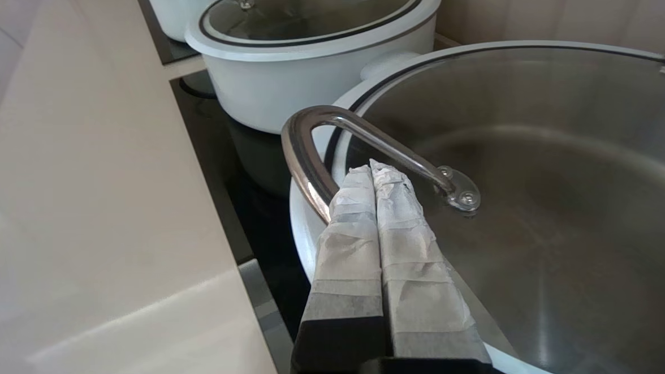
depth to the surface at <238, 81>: 42.9 centimetres
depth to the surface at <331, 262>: 8.2 centimetres
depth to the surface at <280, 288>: 29.8 centimetres
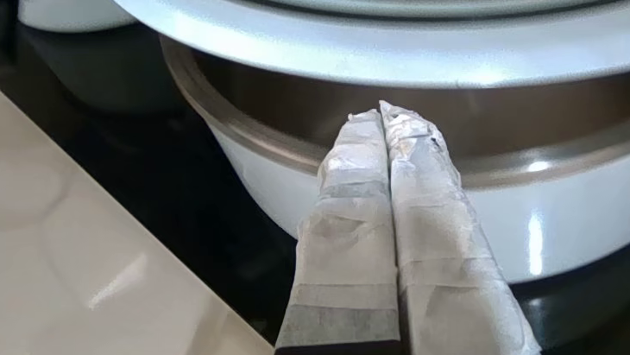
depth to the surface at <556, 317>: 25.8 centimetres
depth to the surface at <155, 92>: 43.6 centimetres
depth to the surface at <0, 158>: 43.9 centimetres
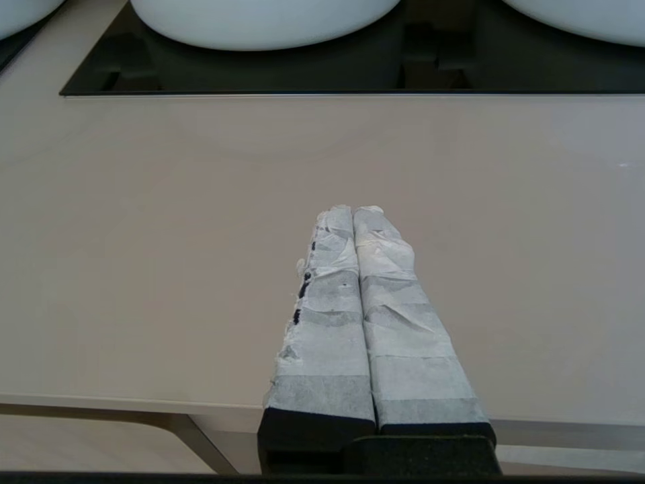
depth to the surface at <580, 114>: 36.2 centimetres
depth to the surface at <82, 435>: 23.3 centimetres
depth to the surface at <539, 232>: 28.5 centimetres
